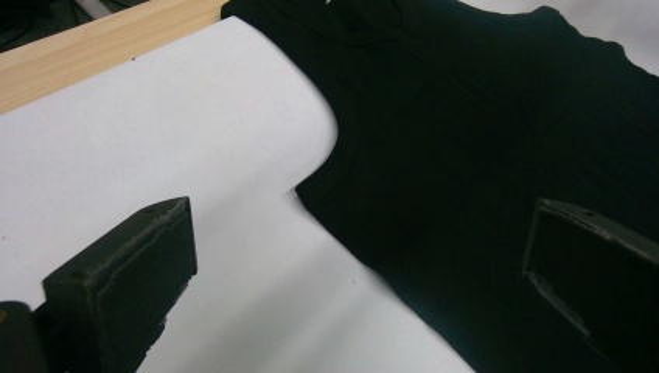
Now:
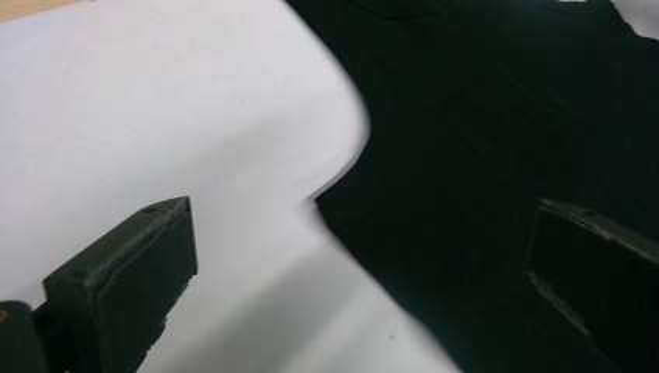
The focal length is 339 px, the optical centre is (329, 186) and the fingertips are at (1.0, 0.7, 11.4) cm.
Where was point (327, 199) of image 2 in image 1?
[303, 188]
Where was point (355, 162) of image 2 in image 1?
[325, 160]
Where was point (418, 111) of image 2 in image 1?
[377, 118]
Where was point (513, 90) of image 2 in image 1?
[459, 95]
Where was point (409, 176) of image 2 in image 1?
[367, 168]
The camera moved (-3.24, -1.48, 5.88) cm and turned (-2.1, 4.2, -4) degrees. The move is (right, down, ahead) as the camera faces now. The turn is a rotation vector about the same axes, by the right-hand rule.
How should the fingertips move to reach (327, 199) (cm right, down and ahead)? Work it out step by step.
Same point in image 1: (303, 188)
Lens distortion: small
With the camera's turn undone = (303, 188) rotated by (2.1, -4.2, 4) degrees = (278, 173)
Parallax in x = 278 − 327 = -49 px
Pixels from centre = 278 − 329 = -51 px
Depth = (focal length × move right − pixels from centre × move ahead) ÷ parallax = (339 × (-3.24) − (-51) × 5.88) ÷ (-49) = (-1098.36 − (-299.88)) ÷ (-49) = -798.48 ÷ (-49) = 16.3 cm
Right of the camera = (x − centre x) × depth ÷ focal length = (327 − 329) × 16.3 ÷ 339 = -0.1 cm
Down from the camera = (y − centre y) × depth ÷ focal length = (199 − 186) × 16.3 ÷ 339 = 0.6 cm
From the fingertips = (right, down, depth) − fingertips = (-0.1, 0.6, 16.3) − (1.0, 0.7, 11.4) = (-1.1, -0.1, 4.9) cm
Between the fingers? no
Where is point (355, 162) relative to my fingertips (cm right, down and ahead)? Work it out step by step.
Same point in image 1: (325, 160)
Lens distortion: small
With the camera's turn undone = (325, 160) rotated by (2.1, -4.2, 4) degrees = (302, 146)
Parallax in x = 302 − 355 = -53 px
Pixels from centre = 302 − 329 = -27 px
Depth = (focal length × move right − pixels from centre × move ahead) ÷ parallax = (339 × (-3.24) − (-27) × 5.88) ÷ (-53) = (-1098.36 − (-158.76)) ÷ (-53) = -939.6 ÷ (-53) = 17.7 cm
Right of the camera = (x − centre x) × depth ÷ focal length = (355 − 329) × 17.7 ÷ 339 = 1.4 cm
Down from the camera = (y − centre y) × depth ÷ focal length = (162 − 186) × 17.7 ÷ 339 = -1.3 cm
From the fingertips = (right, down, depth) − fingertips = (1.4, -1.3, 17.7) − (1.0, 0.7, 11.4) = (0.4, -2.0, 6.3) cm
Between the fingers? no
